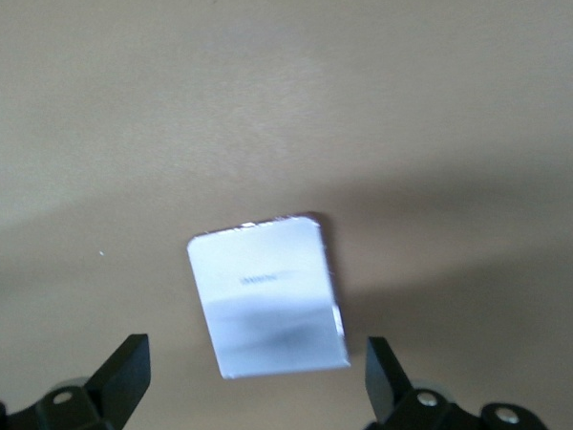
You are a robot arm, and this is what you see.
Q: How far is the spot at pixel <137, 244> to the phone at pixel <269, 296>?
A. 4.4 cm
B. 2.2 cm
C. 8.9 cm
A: C.
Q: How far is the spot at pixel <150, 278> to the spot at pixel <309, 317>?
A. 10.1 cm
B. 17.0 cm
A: A.
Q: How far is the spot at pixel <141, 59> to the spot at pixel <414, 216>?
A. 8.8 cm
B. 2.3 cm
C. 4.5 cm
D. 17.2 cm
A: D.
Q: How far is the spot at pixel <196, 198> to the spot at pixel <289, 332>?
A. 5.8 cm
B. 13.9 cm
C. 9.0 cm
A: C.
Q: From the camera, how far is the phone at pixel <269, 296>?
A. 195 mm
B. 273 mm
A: A.
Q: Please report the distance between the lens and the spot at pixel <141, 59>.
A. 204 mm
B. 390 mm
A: A.
